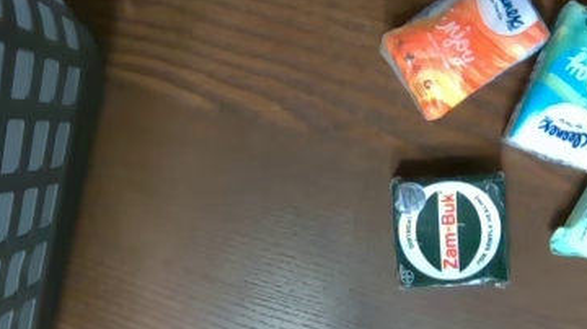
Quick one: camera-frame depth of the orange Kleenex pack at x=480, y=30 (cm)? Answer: 26.8
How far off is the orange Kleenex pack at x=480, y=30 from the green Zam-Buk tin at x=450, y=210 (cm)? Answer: 9.5
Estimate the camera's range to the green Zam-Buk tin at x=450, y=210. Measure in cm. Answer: 29.3
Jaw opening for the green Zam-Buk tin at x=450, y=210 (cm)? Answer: 6.0
